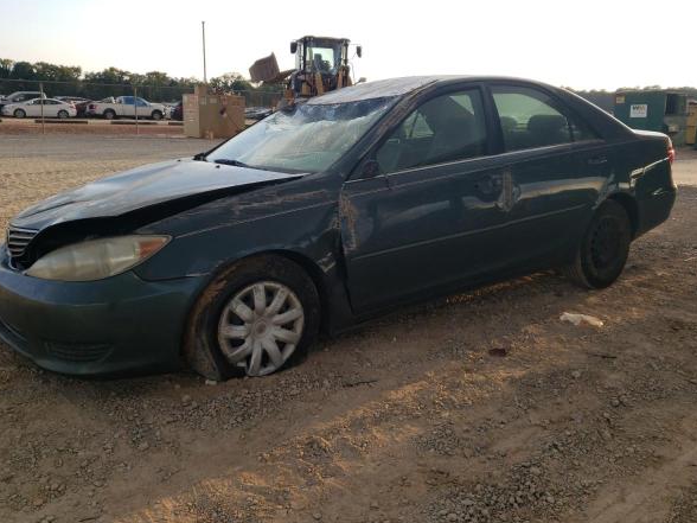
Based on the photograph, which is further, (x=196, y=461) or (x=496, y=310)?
(x=496, y=310)

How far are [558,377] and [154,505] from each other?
213 cm

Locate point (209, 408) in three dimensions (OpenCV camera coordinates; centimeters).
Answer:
(-66, 70, 297)

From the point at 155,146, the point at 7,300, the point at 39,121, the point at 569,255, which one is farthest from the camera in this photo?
the point at 39,121

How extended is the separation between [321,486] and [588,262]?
3.02 m

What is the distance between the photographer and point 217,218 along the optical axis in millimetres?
3042

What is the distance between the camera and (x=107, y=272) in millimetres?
2882

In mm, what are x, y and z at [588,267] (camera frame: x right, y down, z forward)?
(1779, 44, 4642)

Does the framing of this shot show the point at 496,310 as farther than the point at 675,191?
No

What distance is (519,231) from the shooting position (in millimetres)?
4082

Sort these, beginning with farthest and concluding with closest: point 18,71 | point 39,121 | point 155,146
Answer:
point 18,71
point 39,121
point 155,146

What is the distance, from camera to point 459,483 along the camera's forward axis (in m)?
2.46

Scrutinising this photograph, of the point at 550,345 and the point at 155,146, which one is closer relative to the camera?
the point at 550,345

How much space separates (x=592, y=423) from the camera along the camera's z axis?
9.48ft

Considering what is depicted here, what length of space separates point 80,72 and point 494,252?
74.7m

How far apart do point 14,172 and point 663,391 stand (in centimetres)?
1135

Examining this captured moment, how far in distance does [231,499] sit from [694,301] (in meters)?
3.72

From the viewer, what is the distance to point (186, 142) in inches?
883

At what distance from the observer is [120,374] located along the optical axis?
2927 millimetres

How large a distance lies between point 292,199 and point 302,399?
1.02 metres

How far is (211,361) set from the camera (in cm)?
308

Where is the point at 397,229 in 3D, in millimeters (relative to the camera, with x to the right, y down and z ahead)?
(276, -180, 3506)

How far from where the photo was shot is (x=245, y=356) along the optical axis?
3.17 metres
